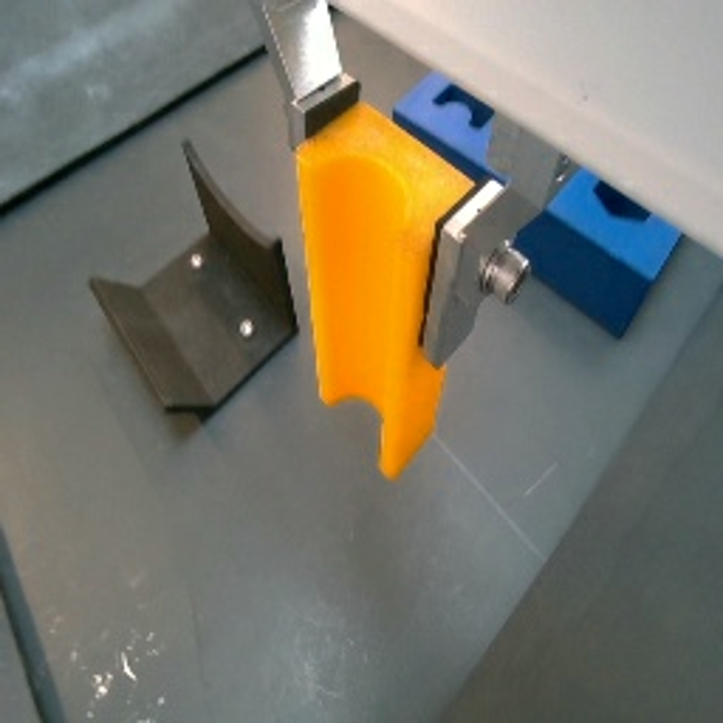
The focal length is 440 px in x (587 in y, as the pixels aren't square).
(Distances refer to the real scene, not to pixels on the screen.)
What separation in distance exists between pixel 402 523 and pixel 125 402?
0.700 ft

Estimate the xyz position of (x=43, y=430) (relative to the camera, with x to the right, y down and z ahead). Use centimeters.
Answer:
(-22.7, 3.6, 32.1)

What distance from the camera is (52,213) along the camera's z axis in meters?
0.425

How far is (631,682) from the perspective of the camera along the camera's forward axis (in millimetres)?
183

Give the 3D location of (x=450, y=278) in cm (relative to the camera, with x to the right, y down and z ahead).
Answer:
(2.4, -1.6, 10.9)

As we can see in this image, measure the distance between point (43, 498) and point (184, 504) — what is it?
0.327 ft

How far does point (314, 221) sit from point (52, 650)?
25.5 cm

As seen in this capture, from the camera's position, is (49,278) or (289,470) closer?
(289,470)

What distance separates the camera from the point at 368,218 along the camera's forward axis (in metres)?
0.140

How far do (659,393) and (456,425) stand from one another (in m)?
0.137

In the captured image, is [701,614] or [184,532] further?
[184,532]

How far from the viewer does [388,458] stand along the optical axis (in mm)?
179

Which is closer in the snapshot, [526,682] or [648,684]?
[648,684]

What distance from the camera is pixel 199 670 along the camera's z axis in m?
0.247

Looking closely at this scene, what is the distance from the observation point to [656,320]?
0.333 meters

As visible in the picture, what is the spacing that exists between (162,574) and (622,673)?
248 millimetres

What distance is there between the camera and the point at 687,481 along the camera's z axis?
23.5 centimetres

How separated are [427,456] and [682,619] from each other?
14.6 cm

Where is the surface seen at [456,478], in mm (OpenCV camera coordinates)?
(67, 56, 288)

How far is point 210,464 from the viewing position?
302 mm

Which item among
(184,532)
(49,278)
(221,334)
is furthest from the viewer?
(49,278)

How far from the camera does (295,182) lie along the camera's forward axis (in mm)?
425

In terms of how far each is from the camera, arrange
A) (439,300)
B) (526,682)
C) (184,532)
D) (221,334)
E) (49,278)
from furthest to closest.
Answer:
(49,278), (221,334), (184,532), (526,682), (439,300)
